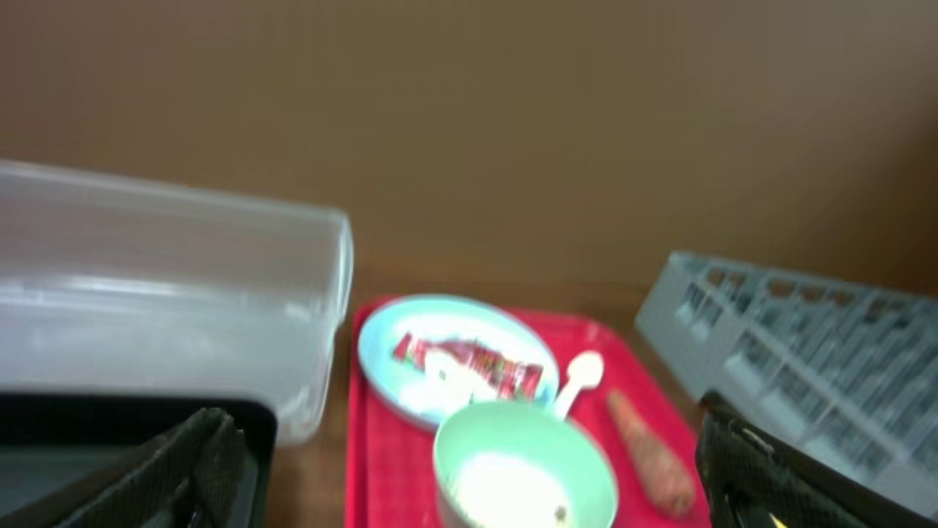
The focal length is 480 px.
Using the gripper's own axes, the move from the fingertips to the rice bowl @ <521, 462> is 3.8 cm to the right, 21.0 cm down and 17.8 cm forward.
